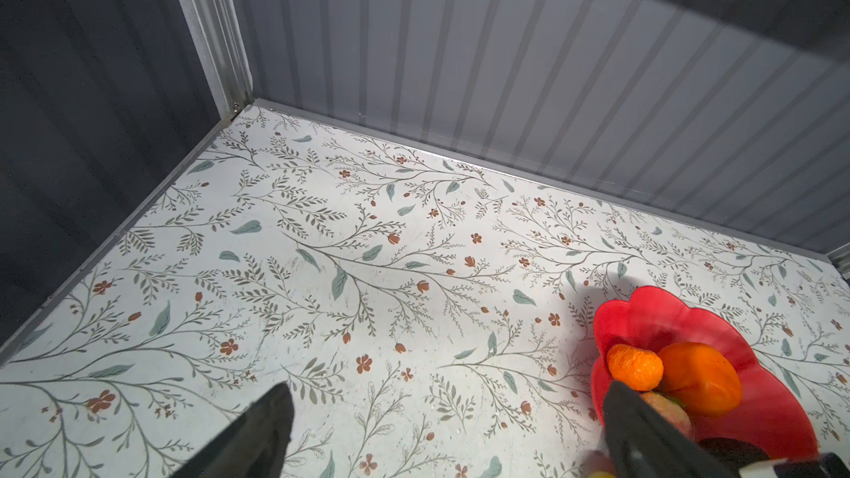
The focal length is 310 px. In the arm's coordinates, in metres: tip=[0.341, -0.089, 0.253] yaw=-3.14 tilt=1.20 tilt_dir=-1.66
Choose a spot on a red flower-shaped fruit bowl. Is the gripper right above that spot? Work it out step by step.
Red flower-shaped fruit bowl: at (650, 322)
Where the gripper would land: (384, 477)
Offset right in the image ≈ 0.316 m
Offset up in the image ≈ 0.146 m
Image right, in the arm's axes = (cos(yaw), sin(yaw)) = (cos(-3.14), sin(-3.14)) = (-1.000, -0.002)
Image up, in the arm's axes = (-sin(yaw), cos(yaw)) = (0.002, -1.000)
Move = offset right × image right + offset up × image up = 0.316 × (-1.000, -0.002) + 0.146 × (0.002, -1.000) = (-0.316, -0.147) m
New position = tip + move = (0.341, -0.089) + (-0.316, -0.147) = (0.025, -0.236) m
Length of the move = √((-0.316)² + (-0.147)²) = 0.349 m
Lined up (within 0.02 m)? 0.349 ≥ 0.02, so no
